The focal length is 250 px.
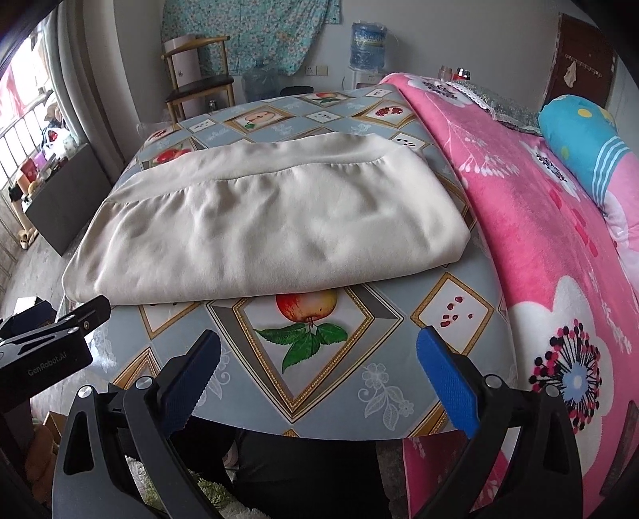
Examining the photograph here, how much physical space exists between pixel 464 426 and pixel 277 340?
0.545 feet

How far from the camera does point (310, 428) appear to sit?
6.42 inches

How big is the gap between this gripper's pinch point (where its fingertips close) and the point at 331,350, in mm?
77

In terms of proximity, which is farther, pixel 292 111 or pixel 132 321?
pixel 292 111

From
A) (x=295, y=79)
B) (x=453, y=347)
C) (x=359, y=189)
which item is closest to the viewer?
(x=453, y=347)

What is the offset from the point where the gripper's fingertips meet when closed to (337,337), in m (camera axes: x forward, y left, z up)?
(0.075, -0.017, -0.025)

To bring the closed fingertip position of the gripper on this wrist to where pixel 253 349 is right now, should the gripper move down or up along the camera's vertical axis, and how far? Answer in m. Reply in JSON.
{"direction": "down", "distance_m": 0.035}

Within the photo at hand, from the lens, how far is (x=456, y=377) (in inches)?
2.82

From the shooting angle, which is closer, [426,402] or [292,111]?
[426,402]

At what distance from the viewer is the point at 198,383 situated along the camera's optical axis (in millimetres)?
86

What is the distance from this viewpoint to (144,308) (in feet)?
0.703

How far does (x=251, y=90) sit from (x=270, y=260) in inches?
71.51

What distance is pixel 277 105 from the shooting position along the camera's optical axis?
0.522 meters

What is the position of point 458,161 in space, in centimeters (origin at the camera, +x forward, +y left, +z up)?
(35.3, -25.1, 18.3)

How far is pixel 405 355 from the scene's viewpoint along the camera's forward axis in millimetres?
192

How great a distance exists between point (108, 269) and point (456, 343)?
1.237 ft

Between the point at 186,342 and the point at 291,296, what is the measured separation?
0.363ft

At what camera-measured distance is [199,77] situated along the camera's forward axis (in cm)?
129.4

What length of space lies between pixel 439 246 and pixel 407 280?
0.155 feet

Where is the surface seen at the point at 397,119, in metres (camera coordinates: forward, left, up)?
(0.418, -0.165, 0.295)

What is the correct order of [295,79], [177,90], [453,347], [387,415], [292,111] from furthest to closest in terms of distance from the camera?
[295,79] → [177,90] → [292,111] → [453,347] → [387,415]

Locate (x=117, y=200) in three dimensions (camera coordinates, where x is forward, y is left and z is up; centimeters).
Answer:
(28.6, 31.5, 10.2)

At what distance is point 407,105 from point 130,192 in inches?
23.38

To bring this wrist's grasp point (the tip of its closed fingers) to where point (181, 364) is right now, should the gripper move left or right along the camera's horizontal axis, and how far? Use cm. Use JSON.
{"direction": "left", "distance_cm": 5.3}

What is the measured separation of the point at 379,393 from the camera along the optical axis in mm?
175

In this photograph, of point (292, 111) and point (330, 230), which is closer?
point (330, 230)

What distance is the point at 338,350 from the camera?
0.197m
